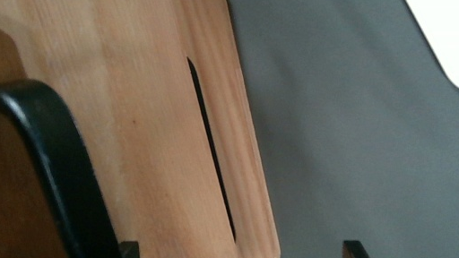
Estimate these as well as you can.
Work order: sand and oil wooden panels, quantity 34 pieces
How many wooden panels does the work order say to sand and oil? The work order calls for 34 pieces.
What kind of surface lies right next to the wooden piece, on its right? A plain grey surface lies next to the wood on its right.
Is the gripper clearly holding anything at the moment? No, nothing can be seen held between the tips at the bottom edge.
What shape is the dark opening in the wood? It is a long, thin slit.
Relative to the gripper, how far over to the left or right is the black handle @ <57, 173>? Estimate: 1.7 in to the left.
